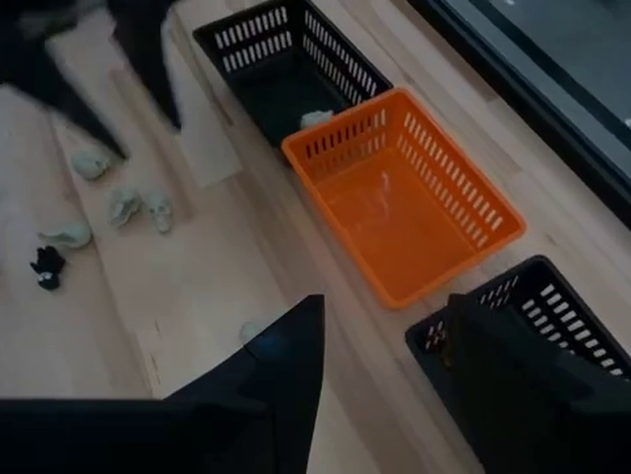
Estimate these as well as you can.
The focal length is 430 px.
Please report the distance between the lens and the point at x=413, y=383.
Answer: ~0.294 m
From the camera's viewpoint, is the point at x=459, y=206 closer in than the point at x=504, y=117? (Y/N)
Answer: Y
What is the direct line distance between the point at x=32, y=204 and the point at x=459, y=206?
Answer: ~0.353 m
